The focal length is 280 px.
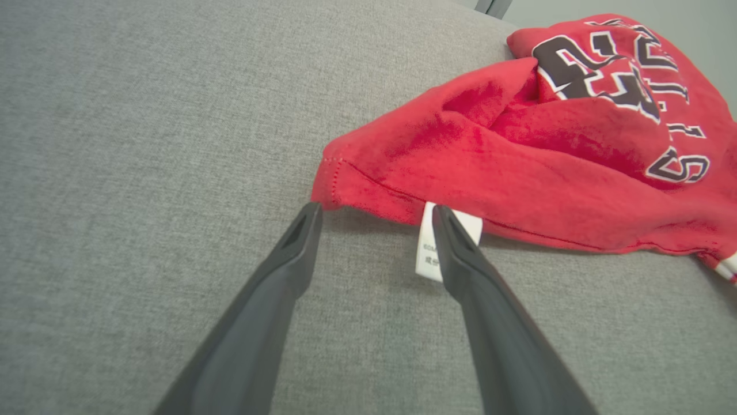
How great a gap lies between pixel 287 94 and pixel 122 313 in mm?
125

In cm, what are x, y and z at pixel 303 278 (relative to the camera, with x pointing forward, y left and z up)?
(8.3, 1.9, -2.4)

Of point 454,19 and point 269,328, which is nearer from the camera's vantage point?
point 269,328

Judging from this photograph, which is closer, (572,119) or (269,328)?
(269,328)

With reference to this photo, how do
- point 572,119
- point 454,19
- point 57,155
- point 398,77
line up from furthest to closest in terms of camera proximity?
point 454,19 > point 398,77 > point 572,119 > point 57,155

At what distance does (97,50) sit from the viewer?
0.144 metres

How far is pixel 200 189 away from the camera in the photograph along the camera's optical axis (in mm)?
120

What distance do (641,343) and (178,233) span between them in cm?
22.9

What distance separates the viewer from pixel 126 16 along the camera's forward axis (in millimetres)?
164

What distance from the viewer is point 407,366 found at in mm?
110

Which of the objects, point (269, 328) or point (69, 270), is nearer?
point (269, 328)

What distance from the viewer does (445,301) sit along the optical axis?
0.124m

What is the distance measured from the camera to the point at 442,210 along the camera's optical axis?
9.9 centimetres

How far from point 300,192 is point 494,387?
0.102m

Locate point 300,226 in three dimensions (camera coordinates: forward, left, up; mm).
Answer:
(92, 22, -9)

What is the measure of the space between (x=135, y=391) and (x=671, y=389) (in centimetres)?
24.2

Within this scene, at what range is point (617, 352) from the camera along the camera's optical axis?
0.437 feet

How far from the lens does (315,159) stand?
0.140 m

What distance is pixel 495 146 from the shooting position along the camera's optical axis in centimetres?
13.9

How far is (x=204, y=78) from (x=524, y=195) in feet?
0.585

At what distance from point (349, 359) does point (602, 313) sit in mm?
133

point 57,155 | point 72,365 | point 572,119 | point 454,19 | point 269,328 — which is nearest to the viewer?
point 269,328

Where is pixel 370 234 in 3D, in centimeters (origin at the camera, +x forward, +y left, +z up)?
(12.9, -0.1, -1.7)
